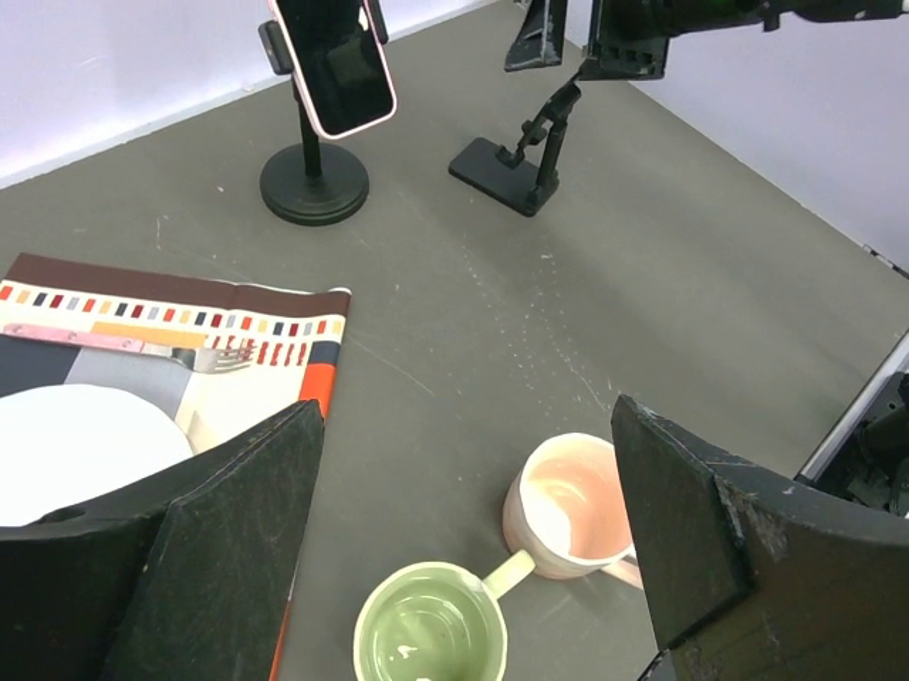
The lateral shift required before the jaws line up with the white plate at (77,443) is two hundred eighty-eight millimetres to the left.
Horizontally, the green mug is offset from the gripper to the left.
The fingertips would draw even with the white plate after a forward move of one hundred twenty millimetres.
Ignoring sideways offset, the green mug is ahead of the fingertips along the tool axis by fifteen millimetres.
